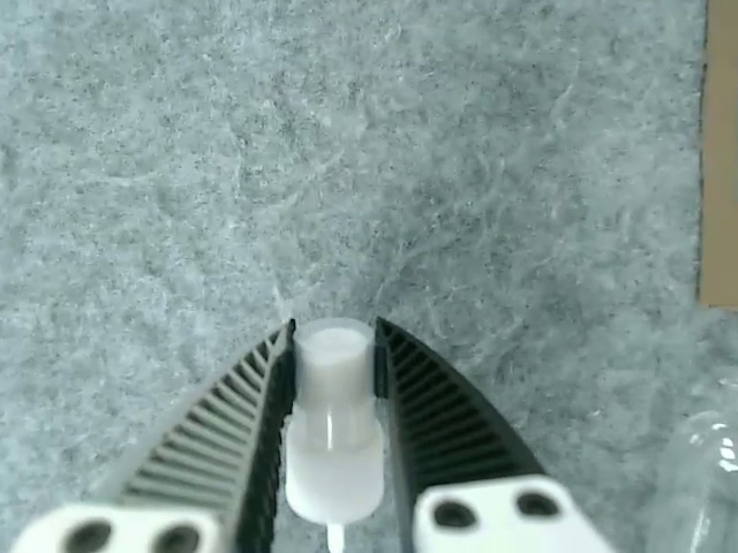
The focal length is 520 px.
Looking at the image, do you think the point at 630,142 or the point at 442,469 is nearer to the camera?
the point at 442,469

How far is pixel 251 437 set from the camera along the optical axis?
94 mm

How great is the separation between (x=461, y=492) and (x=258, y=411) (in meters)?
0.042

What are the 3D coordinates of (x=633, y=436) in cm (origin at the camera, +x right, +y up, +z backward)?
(9.0, -5.3, -17.7)

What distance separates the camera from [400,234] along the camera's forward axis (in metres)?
0.182

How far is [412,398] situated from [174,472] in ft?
0.152

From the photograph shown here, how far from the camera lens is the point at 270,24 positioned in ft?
0.623

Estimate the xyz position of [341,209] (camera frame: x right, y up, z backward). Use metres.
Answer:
(-0.009, 0.025, -0.183)

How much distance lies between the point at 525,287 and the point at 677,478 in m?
0.082

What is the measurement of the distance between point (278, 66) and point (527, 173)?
0.319ft

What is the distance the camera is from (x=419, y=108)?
0.611 ft

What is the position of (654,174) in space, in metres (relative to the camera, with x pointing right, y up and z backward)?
(0.101, 0.037, -0.184)

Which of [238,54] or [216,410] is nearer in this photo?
[216,410]

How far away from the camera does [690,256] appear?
0.181 meters

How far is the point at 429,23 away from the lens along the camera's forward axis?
0.189m

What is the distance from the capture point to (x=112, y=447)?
0.178m

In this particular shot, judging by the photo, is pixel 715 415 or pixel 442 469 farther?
pixel 715 415

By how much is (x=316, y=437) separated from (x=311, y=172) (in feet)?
0.316

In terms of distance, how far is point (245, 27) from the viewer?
7.48 inches

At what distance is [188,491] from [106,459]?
11.7cm

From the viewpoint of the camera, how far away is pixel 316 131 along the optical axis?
0.186 meters
